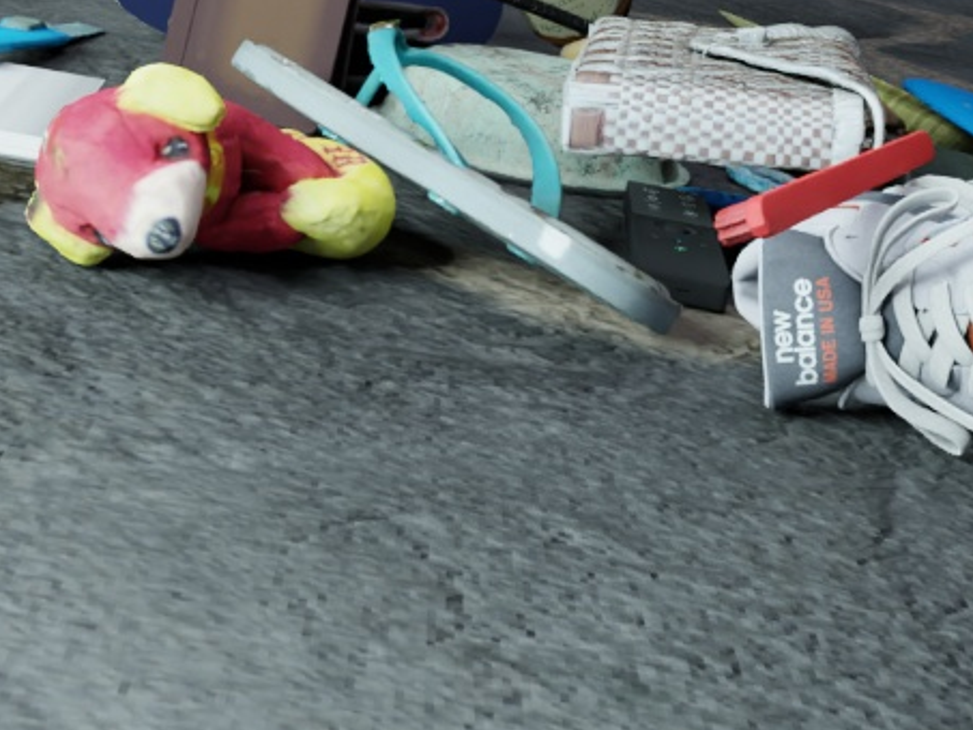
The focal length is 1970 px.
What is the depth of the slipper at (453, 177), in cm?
72.8
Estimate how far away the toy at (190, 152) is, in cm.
64.4
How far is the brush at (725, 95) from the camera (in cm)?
101.2
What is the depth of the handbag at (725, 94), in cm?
82.0
